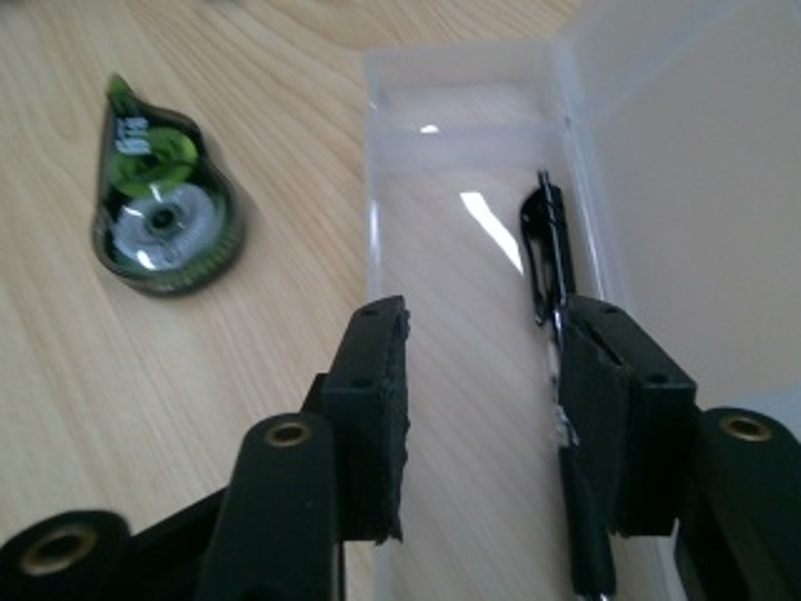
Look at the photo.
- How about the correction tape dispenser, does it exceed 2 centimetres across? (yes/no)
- Yes.
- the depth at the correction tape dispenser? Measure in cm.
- 18.1 centimetres.
